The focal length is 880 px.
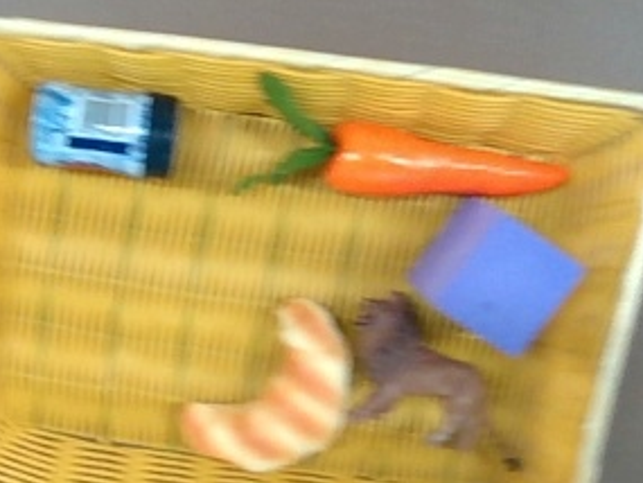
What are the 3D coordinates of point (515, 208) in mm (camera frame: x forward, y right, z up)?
(542, 114, 19)

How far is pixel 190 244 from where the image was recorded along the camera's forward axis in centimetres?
52.8

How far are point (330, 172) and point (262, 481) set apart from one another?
20.0 cm

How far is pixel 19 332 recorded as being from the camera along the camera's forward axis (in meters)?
0.528

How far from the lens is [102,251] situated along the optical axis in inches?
20.64

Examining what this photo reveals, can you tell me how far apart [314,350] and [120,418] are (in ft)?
0.442

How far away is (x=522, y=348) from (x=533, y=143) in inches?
4.67

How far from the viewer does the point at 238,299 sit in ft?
1.761

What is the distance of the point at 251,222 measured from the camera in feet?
1.737

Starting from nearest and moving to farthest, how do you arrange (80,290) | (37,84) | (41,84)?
(41,84)
(37,84)
(80,290)

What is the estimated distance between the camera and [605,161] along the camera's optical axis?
520 millimetres

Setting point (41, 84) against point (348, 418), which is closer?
point (41, 84)

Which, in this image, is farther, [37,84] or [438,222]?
[438,222]

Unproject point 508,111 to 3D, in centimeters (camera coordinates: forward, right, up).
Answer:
(49.1, 9.9, 7.0)

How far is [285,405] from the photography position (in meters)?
0.519

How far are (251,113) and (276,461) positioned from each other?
20.8cm

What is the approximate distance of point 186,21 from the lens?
1.670ft

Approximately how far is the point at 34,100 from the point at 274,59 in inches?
6.12

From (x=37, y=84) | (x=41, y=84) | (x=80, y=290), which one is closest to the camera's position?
(x=41, y=84)

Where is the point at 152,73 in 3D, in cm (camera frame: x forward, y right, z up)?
(47.2, -9.3, 9.2)

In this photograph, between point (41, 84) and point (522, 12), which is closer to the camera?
point (41, 84)

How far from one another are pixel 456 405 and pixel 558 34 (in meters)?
0.225

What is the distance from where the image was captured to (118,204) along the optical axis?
0.520 m
